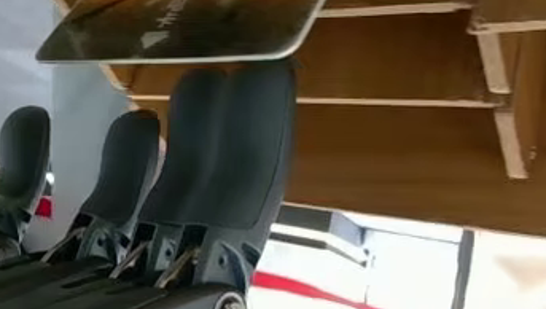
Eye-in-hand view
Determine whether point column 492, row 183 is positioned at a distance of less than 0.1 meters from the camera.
No.
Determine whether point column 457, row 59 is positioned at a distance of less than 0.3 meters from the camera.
Yes.
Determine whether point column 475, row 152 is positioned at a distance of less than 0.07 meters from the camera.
No.
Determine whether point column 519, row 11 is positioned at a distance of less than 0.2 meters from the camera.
Yes.
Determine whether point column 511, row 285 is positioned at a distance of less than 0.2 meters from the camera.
No.
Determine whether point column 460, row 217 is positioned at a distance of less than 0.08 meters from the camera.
No.
